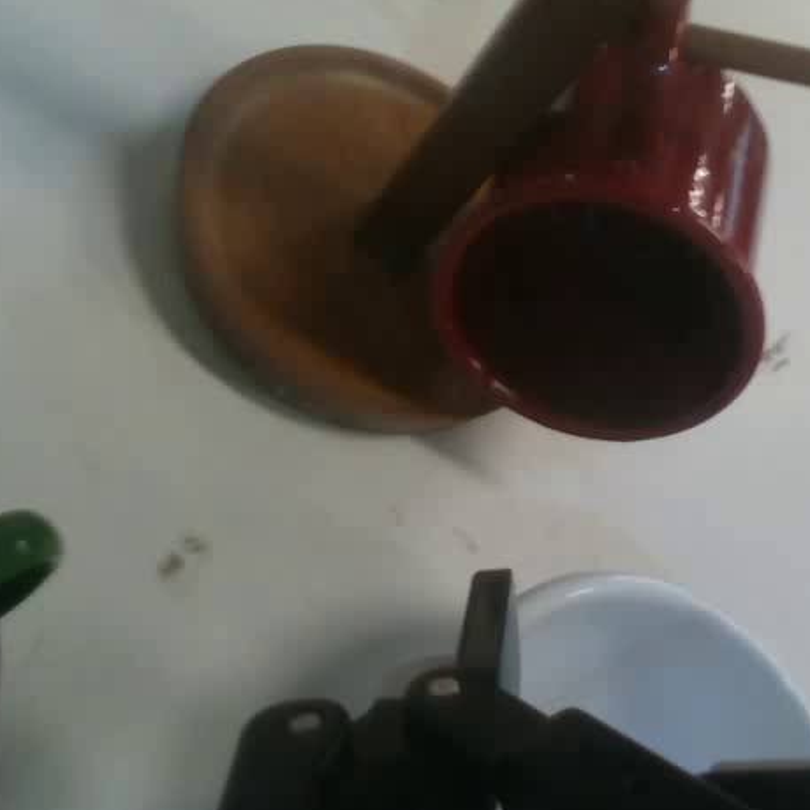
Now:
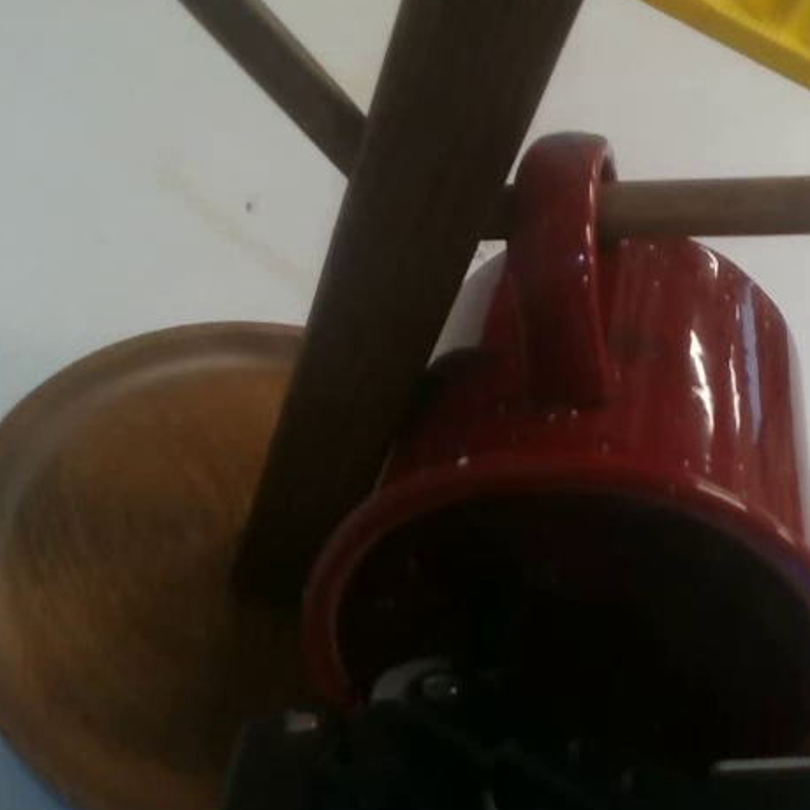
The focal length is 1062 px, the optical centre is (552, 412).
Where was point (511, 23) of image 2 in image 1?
out of view
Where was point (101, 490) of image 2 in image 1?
[272, 151]
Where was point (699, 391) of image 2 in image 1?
[708, 169]
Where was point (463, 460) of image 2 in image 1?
[570, 175]
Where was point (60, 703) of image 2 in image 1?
[245, 284]
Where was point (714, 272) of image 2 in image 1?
[731, 94]
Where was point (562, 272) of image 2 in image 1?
[651, 73]
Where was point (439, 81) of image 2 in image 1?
out of view
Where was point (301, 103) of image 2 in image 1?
out of view
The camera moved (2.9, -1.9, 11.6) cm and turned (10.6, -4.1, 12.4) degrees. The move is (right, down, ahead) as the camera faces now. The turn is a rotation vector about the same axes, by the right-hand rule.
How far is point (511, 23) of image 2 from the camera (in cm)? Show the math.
In image 1: out of view, so can't triangulate
Depth ≈ 13.8 cm
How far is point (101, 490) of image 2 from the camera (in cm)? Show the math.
In image 1: (272, 151)
Lens distortion: small
Without the rotation = (272, 151) rotated by (-10.6, 4.1, -12.4) degrees = (330, 409)
Shift in x = 330 - 101 = 229 px
Pixels from centre = 330 - 552 = -222 px
Depth = (focal length · move right - pixels from centre · move ahead) / shift = (1062 · 2.9 - (-222) · 11.6) / 229 = (3079.8 - (-2575.2)) / 229 = 5655 / 229 = 24.7 cm
